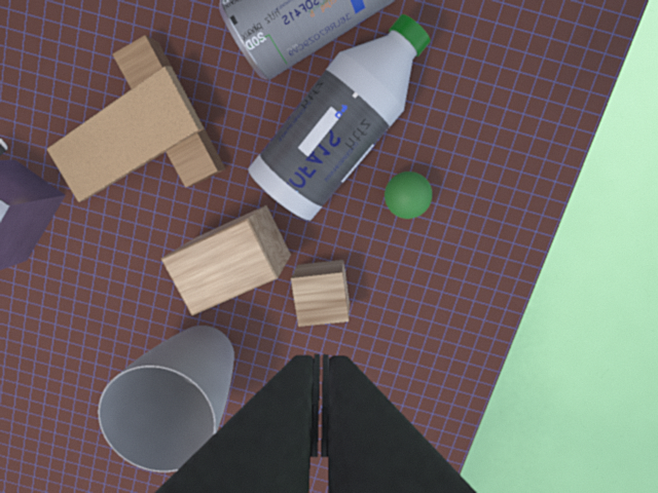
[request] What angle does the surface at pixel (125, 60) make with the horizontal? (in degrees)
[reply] 0
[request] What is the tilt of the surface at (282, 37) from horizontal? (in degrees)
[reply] 36
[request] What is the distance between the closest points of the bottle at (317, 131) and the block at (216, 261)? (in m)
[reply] 0.023
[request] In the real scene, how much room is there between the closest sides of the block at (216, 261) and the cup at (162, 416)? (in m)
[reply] 0.030
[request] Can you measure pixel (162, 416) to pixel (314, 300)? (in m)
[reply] 0.172
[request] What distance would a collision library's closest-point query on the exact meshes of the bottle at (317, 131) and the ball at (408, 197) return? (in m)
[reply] 0.031
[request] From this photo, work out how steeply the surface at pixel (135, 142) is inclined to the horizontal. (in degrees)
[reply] 14
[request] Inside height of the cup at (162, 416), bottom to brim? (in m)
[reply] 0.103
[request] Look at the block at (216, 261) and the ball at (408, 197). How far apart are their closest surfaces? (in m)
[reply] 0.099
